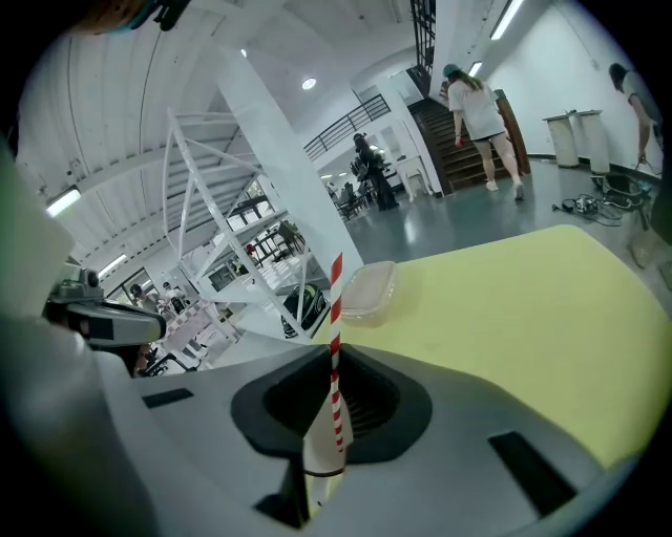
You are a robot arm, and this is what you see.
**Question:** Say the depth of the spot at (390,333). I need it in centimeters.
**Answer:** It's roughly 26.0 cm from the lens.

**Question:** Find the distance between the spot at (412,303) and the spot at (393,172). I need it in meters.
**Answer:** Around 6.133 m.

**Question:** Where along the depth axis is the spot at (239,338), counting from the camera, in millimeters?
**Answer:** I'd say 1970 mm.

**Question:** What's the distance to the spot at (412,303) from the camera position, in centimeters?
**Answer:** It's roughly 28.8 cm from the lens.

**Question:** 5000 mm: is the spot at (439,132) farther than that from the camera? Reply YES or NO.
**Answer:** NO

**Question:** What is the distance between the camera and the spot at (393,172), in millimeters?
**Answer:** It's roughly 5007 mm from the lens.

